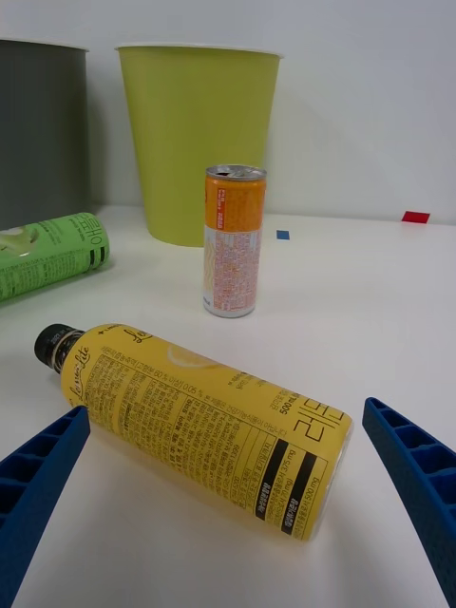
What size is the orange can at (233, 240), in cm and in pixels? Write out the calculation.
Actual span ≈ 13.8 cm
Edges: (232, 317), (235, 165)
Span in the image = √((235 − 232)² + (317 − 165)²) = 152 px
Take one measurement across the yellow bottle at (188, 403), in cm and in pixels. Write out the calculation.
Actual span ≈ 5.9 cm
Edges: (165, 463), (207, 358)
Span in the image = √((207 − 165)² + (463 − 358)²) = 113 px
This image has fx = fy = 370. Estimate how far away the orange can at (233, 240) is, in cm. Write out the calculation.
Distance = focal length × actual span / span in the image = 370 × 13.8 / 152 = 33.6 cm
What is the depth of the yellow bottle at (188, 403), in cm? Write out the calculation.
Distance = focal length × actual span / span in the image = 370 × 5.9 / 113 = 19.3 cm
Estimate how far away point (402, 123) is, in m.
0.579
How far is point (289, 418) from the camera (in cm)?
17.3
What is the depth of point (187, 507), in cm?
20.0
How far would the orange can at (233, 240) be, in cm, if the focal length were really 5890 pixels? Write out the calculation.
Distance = focal length × actual span / span in the image = 5890 × 13.8 / 152 = 534.8 cm
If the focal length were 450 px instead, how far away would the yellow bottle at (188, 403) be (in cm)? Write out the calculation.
Distance = focal length × actual span / span in the image = 450 × 5.9 / 113 = 23.5 cm
